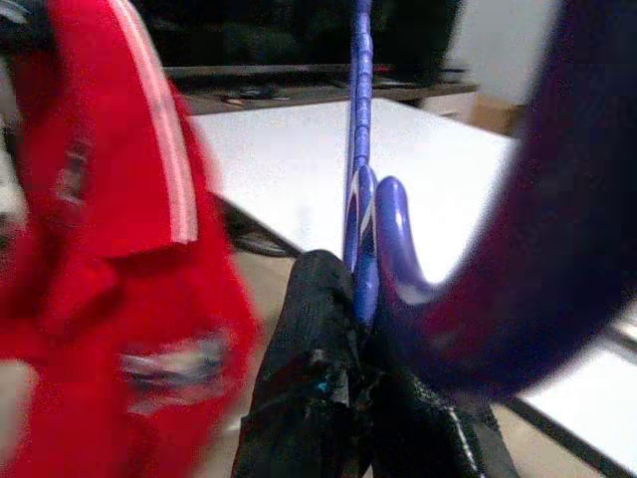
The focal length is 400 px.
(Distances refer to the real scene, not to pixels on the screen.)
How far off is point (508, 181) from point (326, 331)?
1.40 inches

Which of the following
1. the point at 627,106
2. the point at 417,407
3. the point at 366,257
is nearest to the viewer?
the point at 627,106

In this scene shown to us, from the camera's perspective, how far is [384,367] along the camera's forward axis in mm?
66

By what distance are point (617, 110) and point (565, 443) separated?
26.1 cm

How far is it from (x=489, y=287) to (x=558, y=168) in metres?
0.016

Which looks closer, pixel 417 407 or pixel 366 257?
pixel 417 407

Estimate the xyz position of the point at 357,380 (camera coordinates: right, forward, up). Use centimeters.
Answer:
(0.6, 6.3, -2.3)

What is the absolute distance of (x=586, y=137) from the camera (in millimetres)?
41

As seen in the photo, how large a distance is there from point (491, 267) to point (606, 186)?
0.015 m

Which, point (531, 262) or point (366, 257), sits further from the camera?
point (366, 257)

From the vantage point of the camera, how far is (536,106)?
4.5 cm

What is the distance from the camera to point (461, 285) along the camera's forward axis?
5.5 cm

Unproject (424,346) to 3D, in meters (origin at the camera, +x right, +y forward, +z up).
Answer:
(0.016, 0.061, -0.017)

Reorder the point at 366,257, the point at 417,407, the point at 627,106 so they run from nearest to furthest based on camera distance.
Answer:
the point at 627,106 → the point at 417,407 → the point at 366,257

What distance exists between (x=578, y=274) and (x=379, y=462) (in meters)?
0.041

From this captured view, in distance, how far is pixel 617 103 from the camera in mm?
39

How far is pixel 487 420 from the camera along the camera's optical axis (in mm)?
61

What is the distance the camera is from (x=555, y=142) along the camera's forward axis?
4.3 cm

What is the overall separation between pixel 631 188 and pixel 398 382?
1.61 inches

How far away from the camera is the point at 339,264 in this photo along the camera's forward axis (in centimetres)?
8.4

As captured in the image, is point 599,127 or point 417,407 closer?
point 599,127

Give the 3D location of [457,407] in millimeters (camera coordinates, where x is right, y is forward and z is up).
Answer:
(21, 60, -26)

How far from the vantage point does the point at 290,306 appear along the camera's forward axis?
7.4cm
